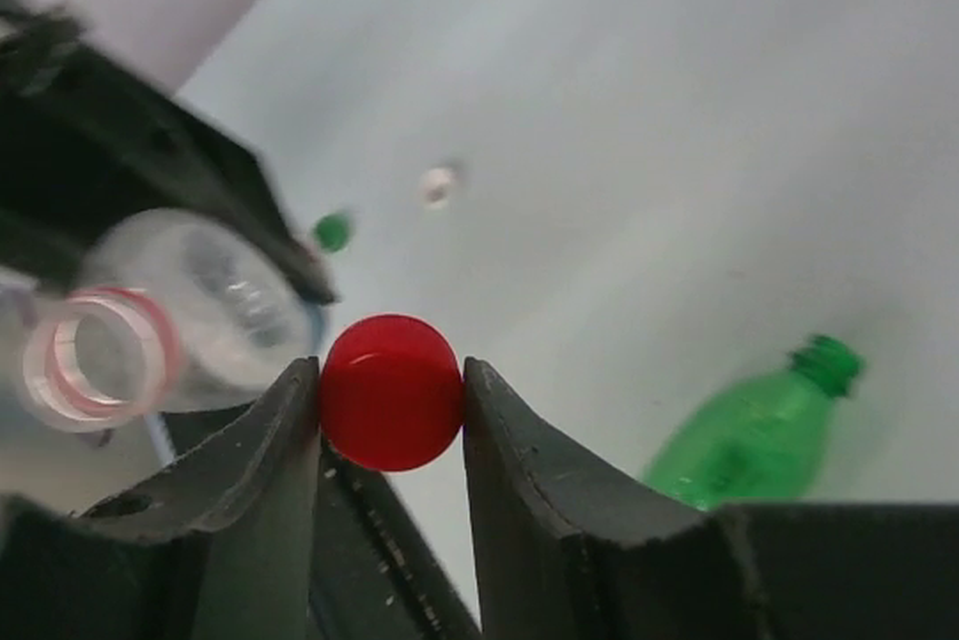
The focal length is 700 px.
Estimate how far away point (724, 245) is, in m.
0.41
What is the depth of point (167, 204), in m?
0.27
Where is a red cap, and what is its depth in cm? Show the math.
Location: (390, 390)
Edges: (391, 314), (391, 472)
Apparent span = 472 - 314 = 158 px
Real span: about 3.2 cm
Distance from the camera = focal length * real span / apparent span = 700 * 3.2 / 158 = 14.2 cm
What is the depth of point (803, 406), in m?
0.32
